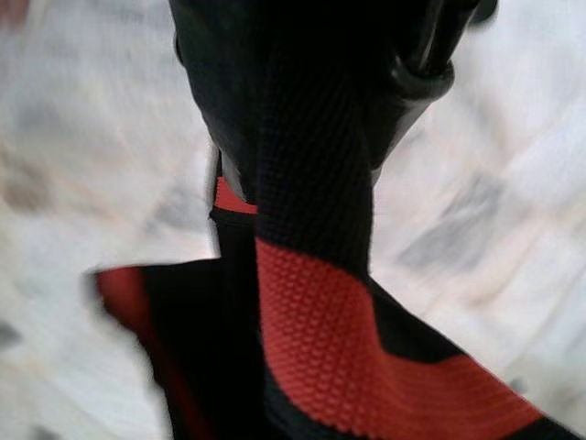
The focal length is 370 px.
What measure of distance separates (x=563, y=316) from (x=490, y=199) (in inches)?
14.28

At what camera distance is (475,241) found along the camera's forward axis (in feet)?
2.479

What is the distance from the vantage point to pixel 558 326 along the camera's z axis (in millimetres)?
849

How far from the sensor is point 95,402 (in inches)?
32.48

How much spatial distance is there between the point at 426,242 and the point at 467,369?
2.328 feet

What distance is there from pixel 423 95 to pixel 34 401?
1056 mm

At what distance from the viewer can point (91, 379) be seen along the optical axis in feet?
2.685

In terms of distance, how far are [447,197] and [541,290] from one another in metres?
0.341

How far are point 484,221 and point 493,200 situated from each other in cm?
4.5

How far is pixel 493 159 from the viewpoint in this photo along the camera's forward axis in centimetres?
70.8

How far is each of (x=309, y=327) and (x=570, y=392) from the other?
45.13 inches

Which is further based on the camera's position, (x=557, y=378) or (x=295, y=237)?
(x=557, y=378)

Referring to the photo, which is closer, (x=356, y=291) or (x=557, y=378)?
(x=356, y=291)

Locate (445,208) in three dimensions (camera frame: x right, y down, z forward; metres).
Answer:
(0.295, -0.012, 0.719)

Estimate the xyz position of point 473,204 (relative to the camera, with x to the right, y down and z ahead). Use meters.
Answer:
(0.356, -0.019, 0.730)

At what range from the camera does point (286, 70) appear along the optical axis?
0.049 m

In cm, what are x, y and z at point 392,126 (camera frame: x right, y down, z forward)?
(1.6, -1.4, 6.1)

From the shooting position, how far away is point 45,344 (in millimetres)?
805

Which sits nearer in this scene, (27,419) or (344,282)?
(344,282)

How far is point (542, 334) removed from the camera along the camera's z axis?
846 millimetres

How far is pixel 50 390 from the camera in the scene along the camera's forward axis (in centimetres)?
81.7
